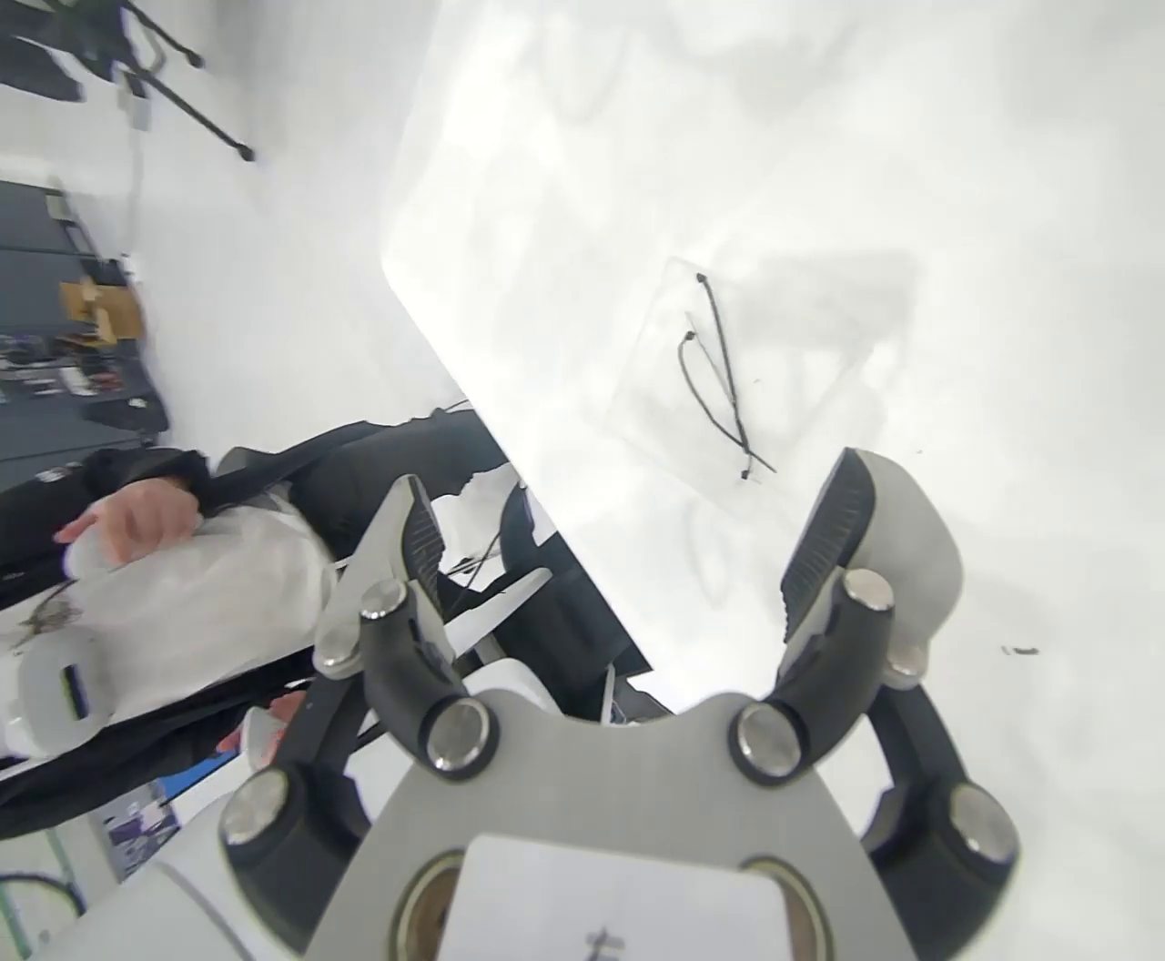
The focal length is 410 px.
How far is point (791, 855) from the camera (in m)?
0.049
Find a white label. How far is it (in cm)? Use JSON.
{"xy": [528, 899], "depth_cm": 4.4}
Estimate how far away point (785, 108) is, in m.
0.171
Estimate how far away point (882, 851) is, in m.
0.061
